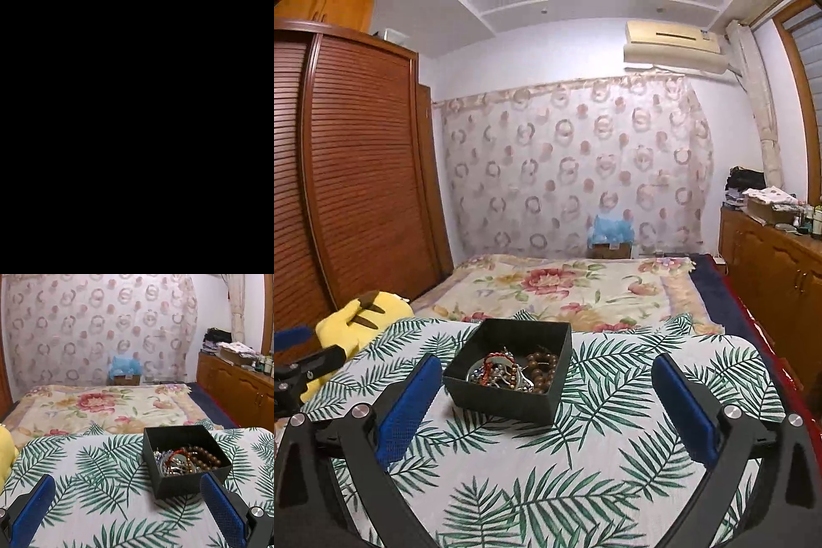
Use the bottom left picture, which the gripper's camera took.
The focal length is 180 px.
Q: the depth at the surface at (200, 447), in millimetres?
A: About 359 millimetres
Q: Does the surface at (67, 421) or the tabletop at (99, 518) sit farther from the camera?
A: The surface at (67, 421)
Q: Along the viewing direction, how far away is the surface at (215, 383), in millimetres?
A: About 1958 millimetres
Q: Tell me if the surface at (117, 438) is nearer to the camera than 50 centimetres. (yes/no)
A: Yes
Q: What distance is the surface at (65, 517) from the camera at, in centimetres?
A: About 21.8 centimetres
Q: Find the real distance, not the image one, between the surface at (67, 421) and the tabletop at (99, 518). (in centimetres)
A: About 82.5 centimetres
